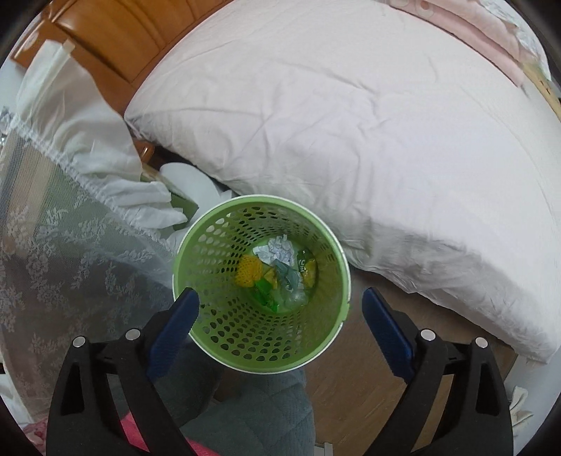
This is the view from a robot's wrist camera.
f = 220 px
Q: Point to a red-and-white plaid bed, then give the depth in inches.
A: no red-and-white plaid bed in this image
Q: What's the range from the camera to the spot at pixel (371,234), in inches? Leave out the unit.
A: 12.4
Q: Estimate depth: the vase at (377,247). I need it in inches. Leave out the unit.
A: no vase in this image
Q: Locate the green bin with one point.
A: (210,315)
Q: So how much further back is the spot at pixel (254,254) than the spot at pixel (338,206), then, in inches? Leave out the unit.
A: 7.9
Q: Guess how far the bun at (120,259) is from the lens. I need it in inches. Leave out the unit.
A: bun not visible
